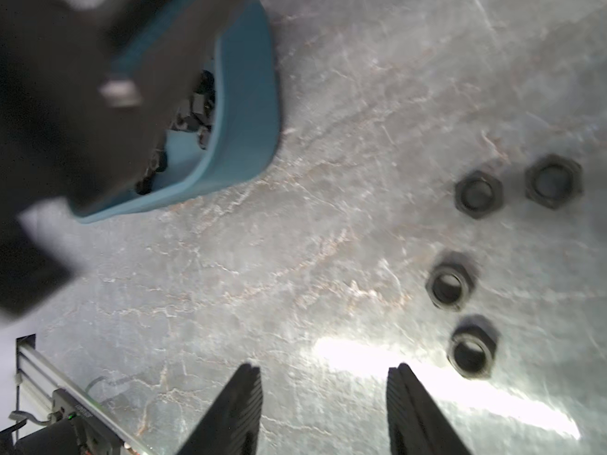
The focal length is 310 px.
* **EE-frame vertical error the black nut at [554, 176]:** up by 0.038 m
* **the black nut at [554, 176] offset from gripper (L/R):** right by 0.103 m
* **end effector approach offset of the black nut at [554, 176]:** 0.067 m
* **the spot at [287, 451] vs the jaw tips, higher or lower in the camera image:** lower
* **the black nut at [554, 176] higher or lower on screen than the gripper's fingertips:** higher
